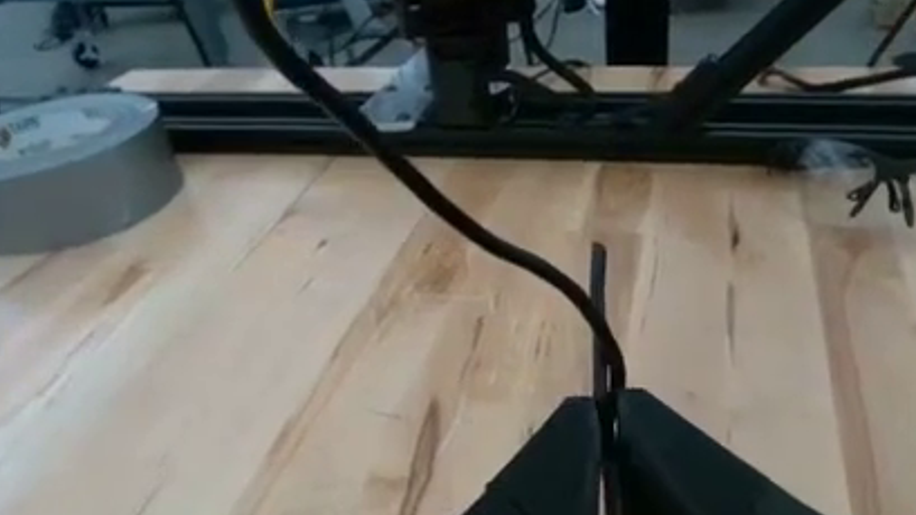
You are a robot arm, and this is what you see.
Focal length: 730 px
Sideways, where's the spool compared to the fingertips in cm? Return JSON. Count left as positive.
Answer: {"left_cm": 29.4}
